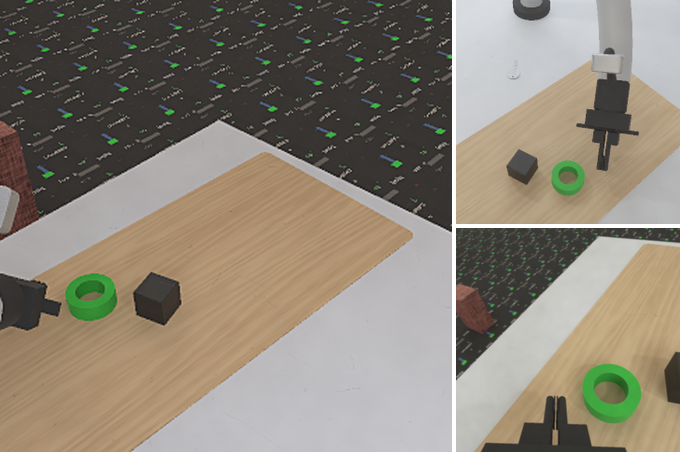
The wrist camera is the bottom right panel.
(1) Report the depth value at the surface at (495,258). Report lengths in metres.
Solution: Approx. 2.260 m.
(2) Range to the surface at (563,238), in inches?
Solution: Approx. 94.8 in.
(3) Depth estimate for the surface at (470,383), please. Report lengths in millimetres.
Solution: Approx. 212 mm.
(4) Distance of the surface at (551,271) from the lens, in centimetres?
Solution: Approx. 189.9 cm.
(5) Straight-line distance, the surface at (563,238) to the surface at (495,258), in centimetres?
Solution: Approx. 93.5 cm.
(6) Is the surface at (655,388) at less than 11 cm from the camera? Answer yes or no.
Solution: No.
